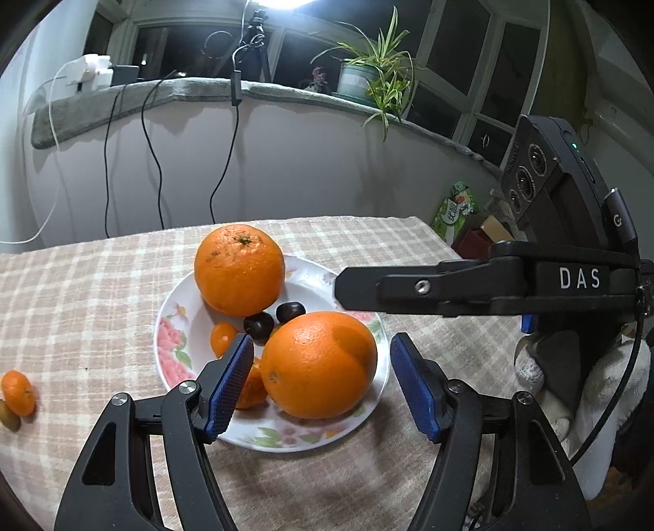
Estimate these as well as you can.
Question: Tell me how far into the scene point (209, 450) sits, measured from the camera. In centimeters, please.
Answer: 12.1 cm

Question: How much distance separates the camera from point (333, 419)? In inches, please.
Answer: 5.5 in

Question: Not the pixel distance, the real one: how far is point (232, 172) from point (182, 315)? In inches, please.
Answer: 14.4 in

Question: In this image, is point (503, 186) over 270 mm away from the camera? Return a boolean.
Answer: False

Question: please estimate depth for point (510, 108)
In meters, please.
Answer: 1.253 m

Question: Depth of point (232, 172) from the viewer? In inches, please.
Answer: 17.6 in

